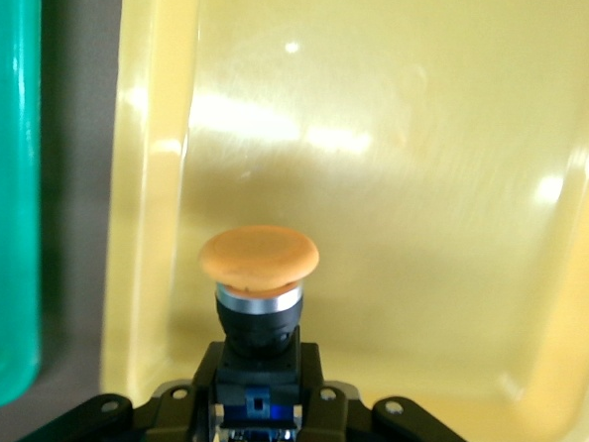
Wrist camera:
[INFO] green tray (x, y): [1, 186]
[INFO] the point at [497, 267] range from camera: 214 millimeters.
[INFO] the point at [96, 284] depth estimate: 200 millimeters.
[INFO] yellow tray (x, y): [417, 186]
